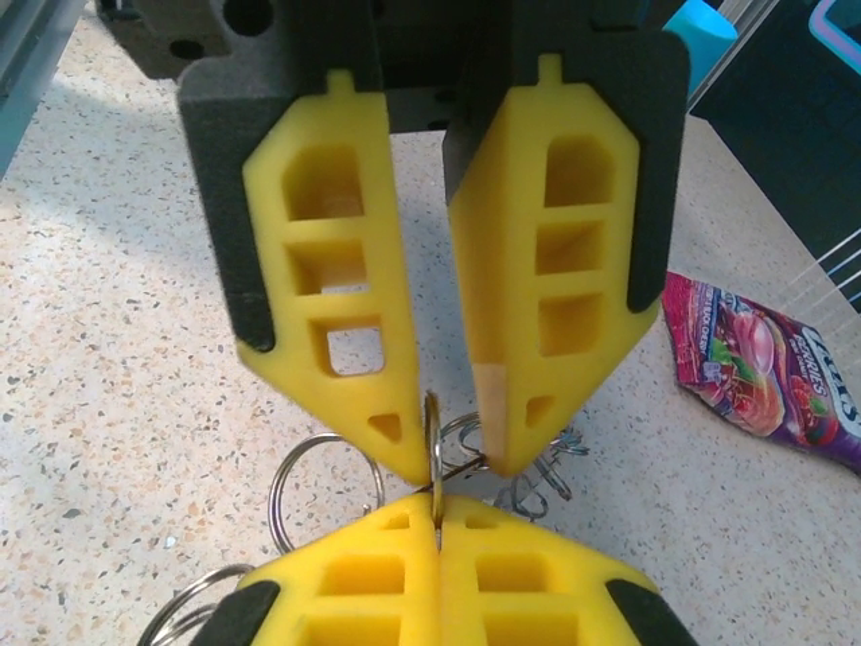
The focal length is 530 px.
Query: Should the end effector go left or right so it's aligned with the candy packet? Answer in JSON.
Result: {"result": "right"}
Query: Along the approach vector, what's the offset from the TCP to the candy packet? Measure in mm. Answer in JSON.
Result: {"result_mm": 243}
